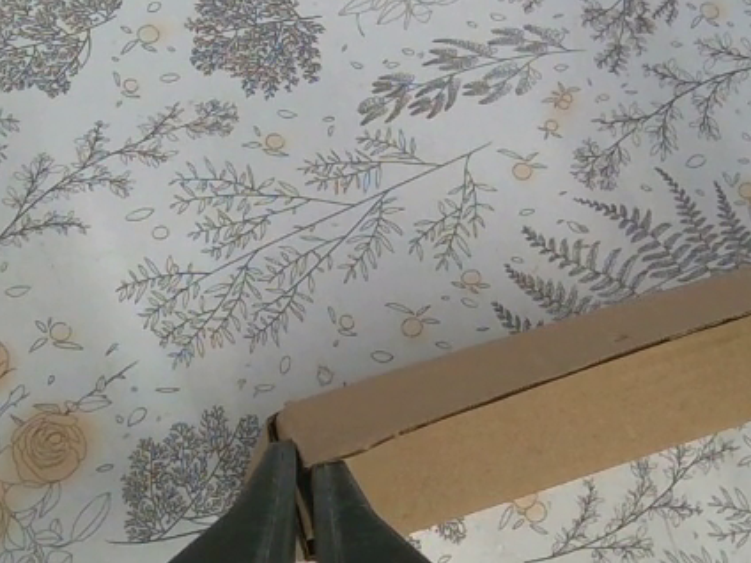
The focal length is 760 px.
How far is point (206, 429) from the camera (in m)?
0.29
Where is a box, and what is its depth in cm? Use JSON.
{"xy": [629, 379], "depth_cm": 16.5}
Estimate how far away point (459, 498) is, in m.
0.16
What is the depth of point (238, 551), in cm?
9.3
